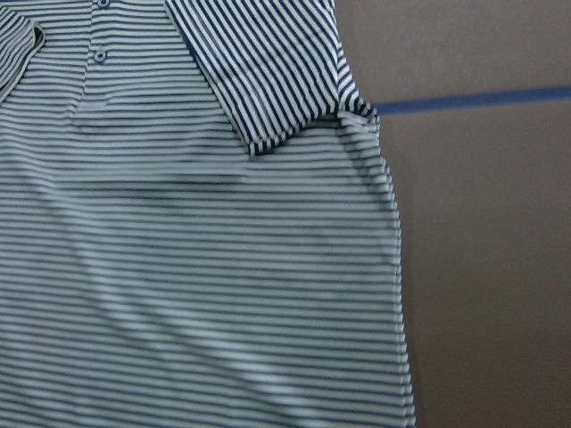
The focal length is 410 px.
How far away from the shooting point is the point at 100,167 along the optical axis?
1.098 ft

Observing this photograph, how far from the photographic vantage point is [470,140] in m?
0.292

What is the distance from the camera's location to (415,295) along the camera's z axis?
27.7 centimetres

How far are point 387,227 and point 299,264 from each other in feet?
0.220

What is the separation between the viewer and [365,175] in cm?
29.6

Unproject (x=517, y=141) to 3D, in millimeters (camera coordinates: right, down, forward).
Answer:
(161, -50, 287)

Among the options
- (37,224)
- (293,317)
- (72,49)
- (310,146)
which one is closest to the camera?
(293,317)

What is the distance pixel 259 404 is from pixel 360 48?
0.271 meters

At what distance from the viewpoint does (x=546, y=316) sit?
0.261 meters

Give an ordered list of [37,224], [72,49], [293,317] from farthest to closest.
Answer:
[72,49], [37,224], [293,317]

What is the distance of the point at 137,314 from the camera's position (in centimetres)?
30.3

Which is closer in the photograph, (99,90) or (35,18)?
(99,90)

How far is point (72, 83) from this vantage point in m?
0.356

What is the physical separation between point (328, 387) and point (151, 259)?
158mm

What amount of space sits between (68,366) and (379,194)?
0.260 meters

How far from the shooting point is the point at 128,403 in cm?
29.0

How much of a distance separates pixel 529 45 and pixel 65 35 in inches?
15.08

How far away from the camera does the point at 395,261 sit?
0.283 m

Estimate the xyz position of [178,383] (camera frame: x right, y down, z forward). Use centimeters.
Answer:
(-7.5, 12.0, 28.8)

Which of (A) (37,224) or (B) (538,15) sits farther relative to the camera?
(A) (37,224)

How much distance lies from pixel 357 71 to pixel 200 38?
5.27 inches

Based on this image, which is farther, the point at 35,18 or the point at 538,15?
the point at 35,18

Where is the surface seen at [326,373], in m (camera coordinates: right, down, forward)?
(0.026, 0.107, 0.275)
